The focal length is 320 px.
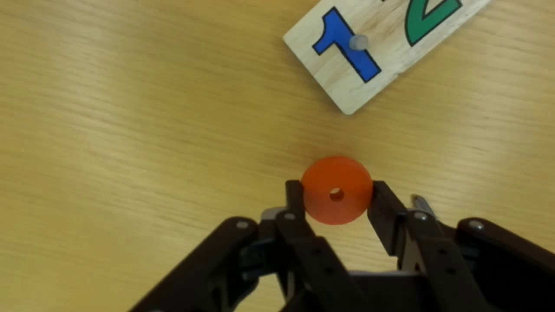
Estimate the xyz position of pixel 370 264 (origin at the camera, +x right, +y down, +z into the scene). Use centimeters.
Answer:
(6.2, 7.2, 21.4)

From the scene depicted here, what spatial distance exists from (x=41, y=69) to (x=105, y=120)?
0.135 ft

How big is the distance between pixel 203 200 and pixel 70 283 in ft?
0.39

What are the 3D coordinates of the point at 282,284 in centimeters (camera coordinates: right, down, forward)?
(0.1, 4.6, 11.6)

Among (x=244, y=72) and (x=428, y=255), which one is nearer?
(x=428, y=255)

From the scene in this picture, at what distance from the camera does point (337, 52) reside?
158mm

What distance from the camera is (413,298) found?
8.6 cm

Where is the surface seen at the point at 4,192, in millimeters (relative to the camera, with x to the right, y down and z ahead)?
(-172, 21, 199)

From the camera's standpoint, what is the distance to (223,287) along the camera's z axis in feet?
0.32

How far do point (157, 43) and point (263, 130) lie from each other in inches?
2.86

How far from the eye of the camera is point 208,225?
205 mm

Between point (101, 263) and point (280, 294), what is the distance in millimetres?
124

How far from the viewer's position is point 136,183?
196 mm

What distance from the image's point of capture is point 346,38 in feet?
0.51

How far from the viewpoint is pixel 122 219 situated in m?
0.20

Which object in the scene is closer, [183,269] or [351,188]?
[183,269]

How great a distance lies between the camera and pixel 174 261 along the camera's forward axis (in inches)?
8.45

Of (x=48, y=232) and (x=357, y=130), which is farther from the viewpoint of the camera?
(x=48, y=232)

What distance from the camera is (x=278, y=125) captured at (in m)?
0.18

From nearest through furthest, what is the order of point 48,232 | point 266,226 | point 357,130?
point 266,226
point 357,130
point 48,232

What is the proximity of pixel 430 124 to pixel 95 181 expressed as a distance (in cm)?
20.3

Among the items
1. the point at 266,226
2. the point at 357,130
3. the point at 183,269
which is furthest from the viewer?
the point at 357,130

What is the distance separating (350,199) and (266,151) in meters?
0.06
